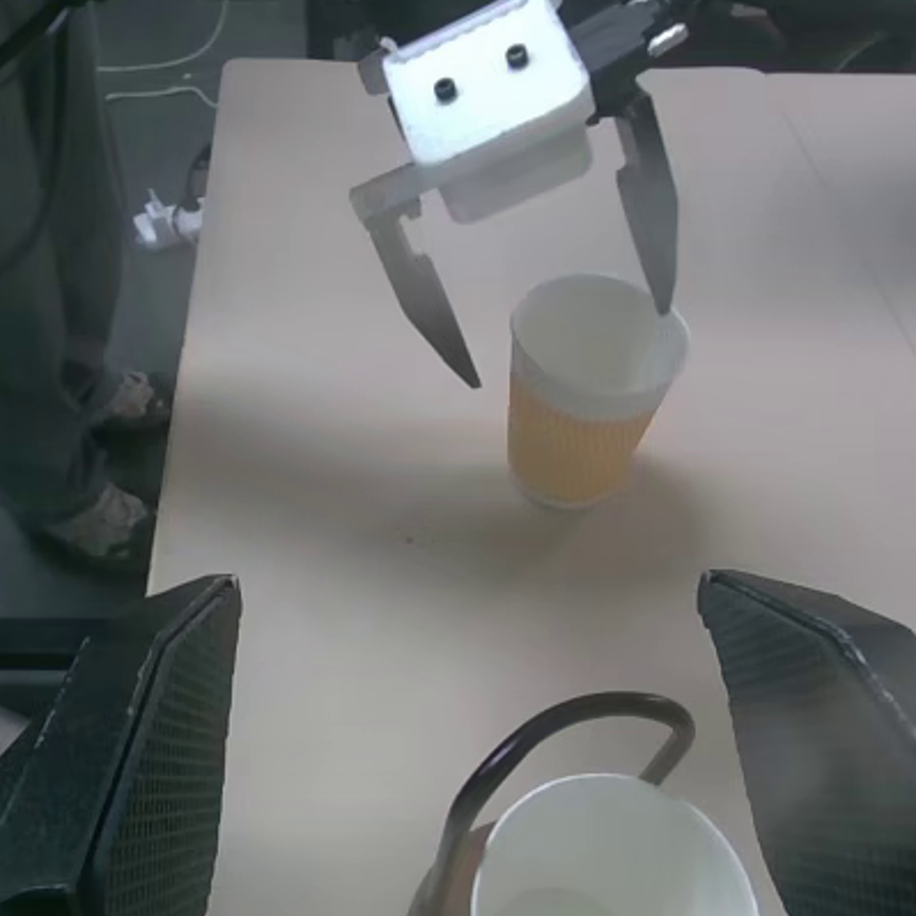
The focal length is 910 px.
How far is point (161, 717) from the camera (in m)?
0.074
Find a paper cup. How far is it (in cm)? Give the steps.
Position in the image: (593, 352)
Edge pixels: (593, 503), (602, 275)
Span in pixels = √((602 - 593)² + (503 - 275)²) = 228 px
Actual span ≈ 9.9 cm
Distance from the camera = focal length · actual span / span in pixels = 910 · 9.9 / 228 = 39.5 cm
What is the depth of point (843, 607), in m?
0.083
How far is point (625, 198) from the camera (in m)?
0.300
